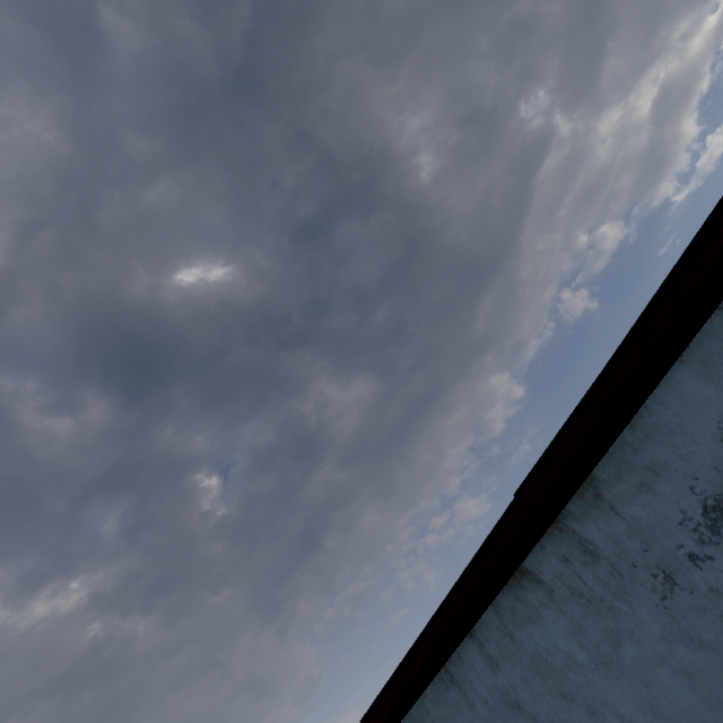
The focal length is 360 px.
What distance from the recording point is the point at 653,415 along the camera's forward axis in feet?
6.89

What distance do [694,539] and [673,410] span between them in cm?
68

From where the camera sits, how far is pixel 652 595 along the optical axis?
2.05m

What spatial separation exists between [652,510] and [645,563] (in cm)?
31

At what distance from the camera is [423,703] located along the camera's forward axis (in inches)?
124

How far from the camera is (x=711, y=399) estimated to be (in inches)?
75.7

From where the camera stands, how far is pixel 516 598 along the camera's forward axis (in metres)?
2.62

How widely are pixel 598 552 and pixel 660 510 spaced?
0.46 metres

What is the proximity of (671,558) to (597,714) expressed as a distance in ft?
3.67

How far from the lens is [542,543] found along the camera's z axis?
251cm

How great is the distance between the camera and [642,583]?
209cm

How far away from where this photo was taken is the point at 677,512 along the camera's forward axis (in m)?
1.99

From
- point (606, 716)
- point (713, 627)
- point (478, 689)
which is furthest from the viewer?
point (478, 689)

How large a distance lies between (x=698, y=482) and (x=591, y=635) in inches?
45.9

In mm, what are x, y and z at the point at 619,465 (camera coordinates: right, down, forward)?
(1576, 638, 2207)

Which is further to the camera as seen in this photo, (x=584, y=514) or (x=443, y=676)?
(x=443, y=676)

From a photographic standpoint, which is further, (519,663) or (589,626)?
(519,663)

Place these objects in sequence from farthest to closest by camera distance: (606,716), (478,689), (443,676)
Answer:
(443,676) → (478,689) → (606,716)

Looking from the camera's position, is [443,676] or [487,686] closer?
[487,686]

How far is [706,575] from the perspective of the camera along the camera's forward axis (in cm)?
189

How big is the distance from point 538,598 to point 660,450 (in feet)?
4.29

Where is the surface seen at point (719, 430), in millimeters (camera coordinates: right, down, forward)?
(1871, 364, 1892)

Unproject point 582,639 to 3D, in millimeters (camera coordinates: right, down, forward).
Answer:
(1398, 1763, 2289)
